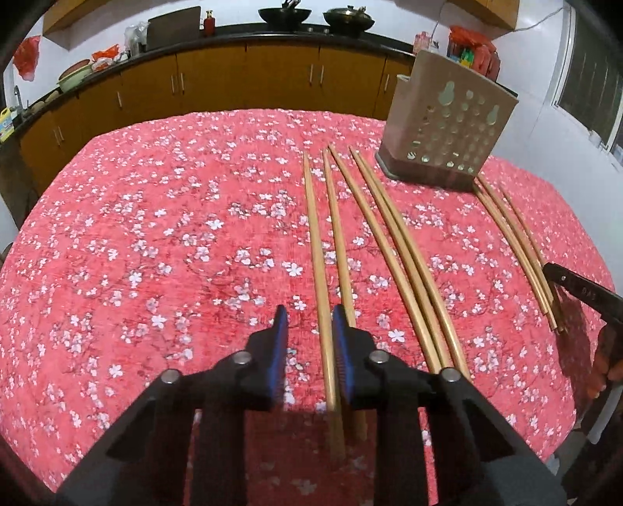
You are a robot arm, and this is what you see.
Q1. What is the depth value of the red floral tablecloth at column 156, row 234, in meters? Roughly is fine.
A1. It's about 0.16 m away.

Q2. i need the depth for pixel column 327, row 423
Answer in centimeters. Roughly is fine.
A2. I'd estimate 10 cm.

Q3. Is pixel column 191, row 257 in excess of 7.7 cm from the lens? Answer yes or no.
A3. Yes

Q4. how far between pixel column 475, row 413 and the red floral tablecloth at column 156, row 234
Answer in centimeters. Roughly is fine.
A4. It's about 21 cm.

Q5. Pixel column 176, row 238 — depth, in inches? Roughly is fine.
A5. Estimated at 6 in.

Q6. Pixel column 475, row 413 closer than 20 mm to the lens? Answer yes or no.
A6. No

